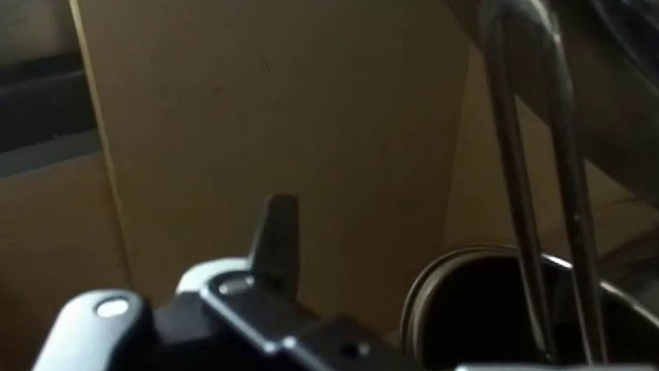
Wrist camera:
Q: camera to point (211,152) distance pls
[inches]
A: Around 12.1 inches
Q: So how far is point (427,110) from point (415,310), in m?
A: Around 0.116 metres
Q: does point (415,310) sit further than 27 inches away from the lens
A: No
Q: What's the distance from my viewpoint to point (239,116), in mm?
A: Around 304 millimetres
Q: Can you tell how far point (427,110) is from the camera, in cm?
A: Around 36.3 centimetres
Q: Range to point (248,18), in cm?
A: Around 27.8 centimetres
